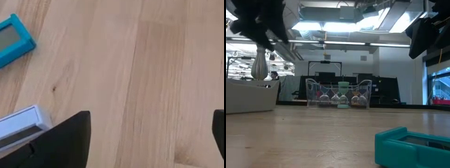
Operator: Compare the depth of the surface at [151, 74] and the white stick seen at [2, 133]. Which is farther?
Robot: surface at [151, 74]
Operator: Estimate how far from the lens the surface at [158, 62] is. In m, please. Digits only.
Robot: 0.24
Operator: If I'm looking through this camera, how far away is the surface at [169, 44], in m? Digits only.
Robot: 0.24
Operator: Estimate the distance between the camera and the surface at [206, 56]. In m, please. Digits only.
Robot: 0.24
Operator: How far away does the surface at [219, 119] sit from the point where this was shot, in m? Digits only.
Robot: 0.10
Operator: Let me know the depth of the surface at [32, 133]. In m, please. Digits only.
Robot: 0.21
